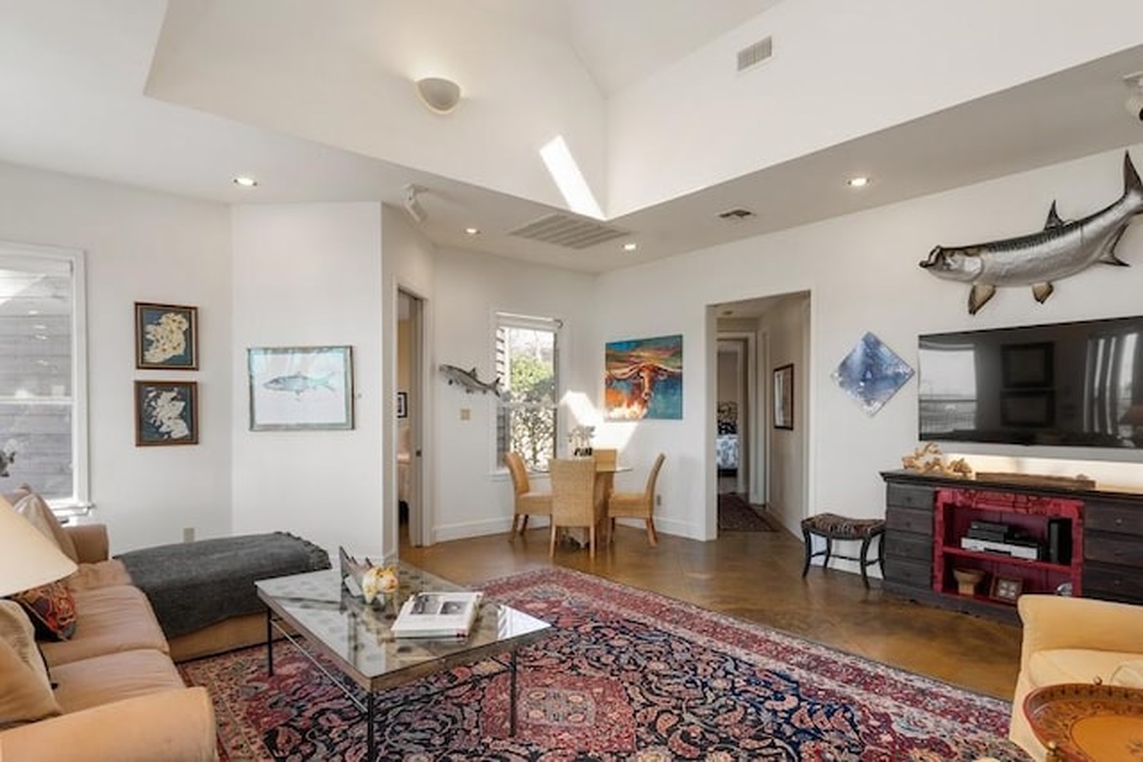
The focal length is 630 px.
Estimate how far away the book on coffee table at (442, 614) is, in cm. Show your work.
Endpoints: (397, 616), (477, 616)
Real span ≈ 31.0 cm
Apparent span = 477 − 397 = 80 px
Depth = focal length × real span / apparent span = 630 × 31.0 / 80 = 244.1 cm
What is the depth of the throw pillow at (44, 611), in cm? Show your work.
Endpoints: (13, 600), (67, 583)
Real span ≈ 21.1 cm
Apparent span = √((67 − 13)² + (600 − 583)²) = 57 px
Depth = focal length × real span / apparent span = 630 × 21.1 / 57 = 233.2 cm
